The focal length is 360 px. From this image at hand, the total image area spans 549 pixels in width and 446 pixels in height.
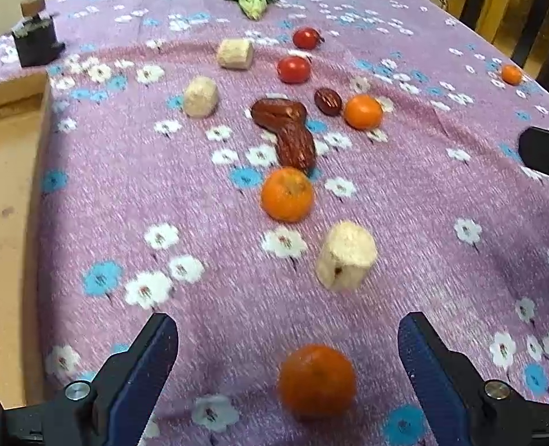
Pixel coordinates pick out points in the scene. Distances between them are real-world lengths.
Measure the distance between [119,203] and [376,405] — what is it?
7.62 inches

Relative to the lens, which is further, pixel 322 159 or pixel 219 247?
pixel 322 159

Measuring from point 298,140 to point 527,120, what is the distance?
336 millimetres

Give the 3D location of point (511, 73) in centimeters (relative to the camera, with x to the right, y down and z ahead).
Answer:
(35.9, -23.0, 42.4)

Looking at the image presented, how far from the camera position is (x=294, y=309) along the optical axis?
0.184 m

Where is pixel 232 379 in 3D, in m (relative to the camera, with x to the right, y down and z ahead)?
(-0.020, 0.073, 0.156)

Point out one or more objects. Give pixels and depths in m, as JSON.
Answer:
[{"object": "tangerine", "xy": [317, 382], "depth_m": 0.138}, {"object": "purple flowered tablecloth", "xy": [421, 260], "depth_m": 0.210}]

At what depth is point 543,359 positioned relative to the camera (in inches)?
6.51

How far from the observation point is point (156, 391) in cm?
9.0

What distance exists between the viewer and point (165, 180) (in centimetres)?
23.7

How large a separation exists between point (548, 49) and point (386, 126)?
5.608 feet

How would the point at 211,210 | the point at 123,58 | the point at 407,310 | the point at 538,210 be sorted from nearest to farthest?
the point at 407,310
the point at 211,210
the point at 538,210
the point at 123,58

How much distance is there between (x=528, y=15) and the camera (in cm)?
102.5

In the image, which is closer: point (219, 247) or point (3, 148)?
point (219, 247)

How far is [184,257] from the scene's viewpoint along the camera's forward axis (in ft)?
0.645

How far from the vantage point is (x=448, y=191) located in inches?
10.10

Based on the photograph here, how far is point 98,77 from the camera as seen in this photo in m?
0.319

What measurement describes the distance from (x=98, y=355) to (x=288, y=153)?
17.3 cm
